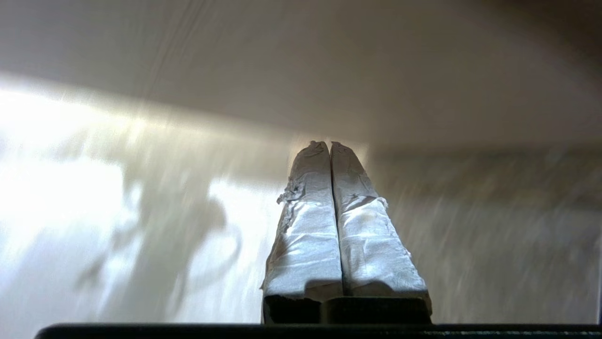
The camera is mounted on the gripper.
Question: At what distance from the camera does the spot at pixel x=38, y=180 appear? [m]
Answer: 0.364 meters

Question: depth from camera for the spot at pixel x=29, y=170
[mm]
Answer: 360 millimeters

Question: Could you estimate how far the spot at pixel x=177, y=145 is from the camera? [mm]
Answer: 455 millimeters

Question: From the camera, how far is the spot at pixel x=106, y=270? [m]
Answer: 0.398 meters

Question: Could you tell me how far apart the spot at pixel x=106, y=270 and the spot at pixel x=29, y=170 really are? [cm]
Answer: 15.3 centimeters

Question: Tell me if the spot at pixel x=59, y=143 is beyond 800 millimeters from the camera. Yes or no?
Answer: no

